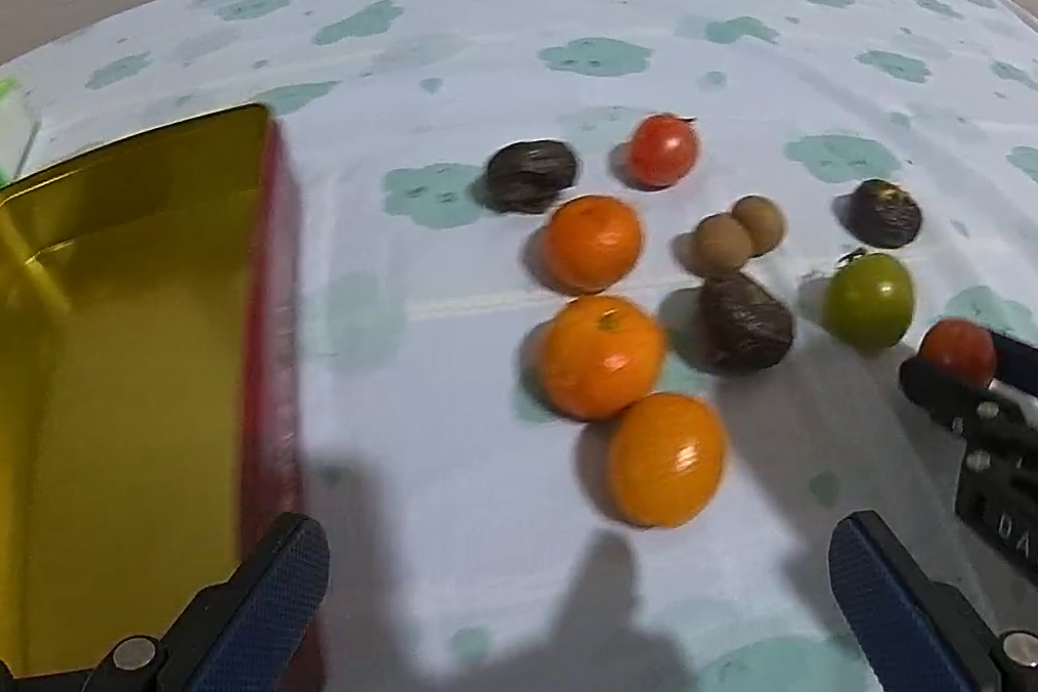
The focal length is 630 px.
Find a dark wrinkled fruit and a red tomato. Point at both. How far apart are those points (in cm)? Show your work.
Dark wrinkled fruit: at (524, 177), depth ≈ 25.0 cm
Red tomato: at (661, 154), depth ≈ 26.9 cm
Gap in the image plane ≈ 6.1 cm
Depth gap = 26.9 - 25.0 = 1.9 cm
Straight-line distance = sqrt(gap in the image plane^2 + depth gap^2) = sqrt(6.1^2 + 1.9^2) = 6.4 cm
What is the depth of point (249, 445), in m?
0.15
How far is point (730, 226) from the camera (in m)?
0.24
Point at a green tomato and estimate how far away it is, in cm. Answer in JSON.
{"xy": [866, 306], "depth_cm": 21.7}
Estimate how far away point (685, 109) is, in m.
0.33
